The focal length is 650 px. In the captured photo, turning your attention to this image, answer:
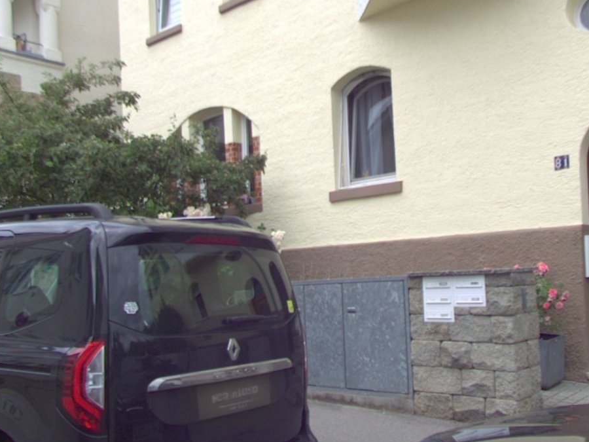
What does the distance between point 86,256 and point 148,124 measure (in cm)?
930

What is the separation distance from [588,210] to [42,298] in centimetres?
557

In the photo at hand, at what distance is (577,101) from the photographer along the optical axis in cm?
693

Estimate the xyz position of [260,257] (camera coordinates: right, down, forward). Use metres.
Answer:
(-0.19, 0.20, 3.80)

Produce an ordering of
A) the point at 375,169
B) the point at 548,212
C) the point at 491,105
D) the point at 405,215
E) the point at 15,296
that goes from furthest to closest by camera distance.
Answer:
the point at 375,169
the point at 405,215
the point at 491,105
the point at 548,212
the point at 15,296

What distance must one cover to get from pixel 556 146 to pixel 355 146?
3.19m

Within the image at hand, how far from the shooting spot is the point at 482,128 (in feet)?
25.1

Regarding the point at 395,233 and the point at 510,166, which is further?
the point at 395,233

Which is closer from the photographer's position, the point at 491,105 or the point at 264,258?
the point at 264,258

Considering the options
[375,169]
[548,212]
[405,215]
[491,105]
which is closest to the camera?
[548,212]

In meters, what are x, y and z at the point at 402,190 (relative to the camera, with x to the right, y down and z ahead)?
(1.39, -0.37, 8.38)

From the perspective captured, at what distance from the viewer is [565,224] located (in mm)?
6946

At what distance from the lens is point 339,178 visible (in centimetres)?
915

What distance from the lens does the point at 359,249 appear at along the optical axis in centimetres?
869

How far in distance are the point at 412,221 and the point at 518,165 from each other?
1.50 meters

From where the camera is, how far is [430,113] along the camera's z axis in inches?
320

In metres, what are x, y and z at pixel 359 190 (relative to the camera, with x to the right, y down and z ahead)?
(0.88, -0.39, 8.81)

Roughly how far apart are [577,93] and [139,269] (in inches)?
218

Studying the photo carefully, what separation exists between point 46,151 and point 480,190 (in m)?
5.64

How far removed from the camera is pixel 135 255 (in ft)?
10.3

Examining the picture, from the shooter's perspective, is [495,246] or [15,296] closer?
[15,296]

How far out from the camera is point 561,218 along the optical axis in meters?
6.99

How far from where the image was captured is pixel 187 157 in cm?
815
